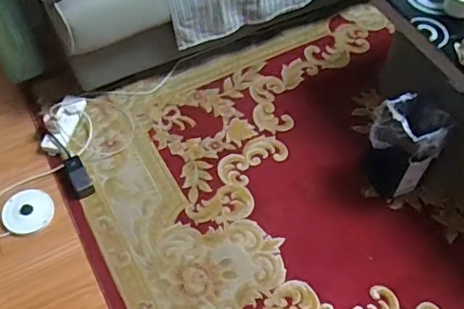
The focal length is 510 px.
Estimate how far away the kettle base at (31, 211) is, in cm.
150.2
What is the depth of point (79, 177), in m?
1.516
